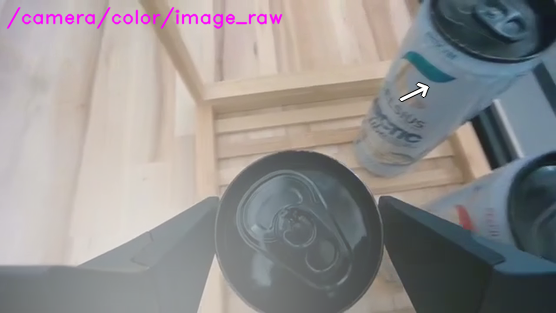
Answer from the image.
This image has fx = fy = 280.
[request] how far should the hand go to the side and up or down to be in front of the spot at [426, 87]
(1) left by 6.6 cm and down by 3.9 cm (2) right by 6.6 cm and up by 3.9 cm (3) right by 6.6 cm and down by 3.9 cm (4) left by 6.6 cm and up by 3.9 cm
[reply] (2) right by 6.6 cm and up by 3.9 cm
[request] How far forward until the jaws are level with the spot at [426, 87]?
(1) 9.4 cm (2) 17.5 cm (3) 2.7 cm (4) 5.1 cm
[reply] (4) 5.1 cm
